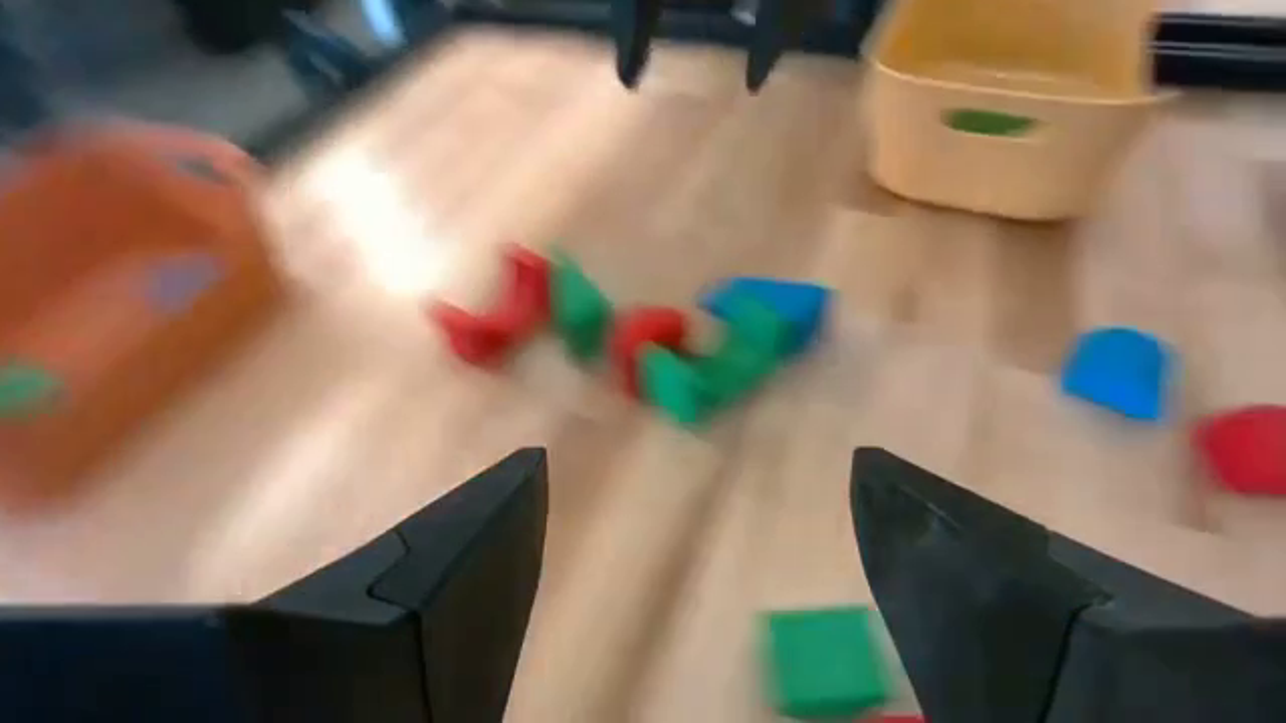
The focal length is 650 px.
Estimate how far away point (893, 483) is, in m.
0.092
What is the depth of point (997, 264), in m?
0.342
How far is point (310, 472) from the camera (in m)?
0.292
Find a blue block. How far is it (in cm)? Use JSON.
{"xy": [1118, 362], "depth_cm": 27.2}
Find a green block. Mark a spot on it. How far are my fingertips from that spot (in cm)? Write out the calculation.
Where the fingertips would meet: pixel (707, 481), depth ≈ 11.0 cm
Green block: pixel (828, 679), depth ≈ 19.7 cm
Forward = object depth − fingertip depth = 19.7 − 11.0 = 8.7 cm
Right of the fingertips ≈ 4.5 cm
Down from the fingertips ≈ 7.6 cm
Distance = √(forward² + right² + down²) = √(8.7² + 4.5² + 7.6²) = 12.4 cm
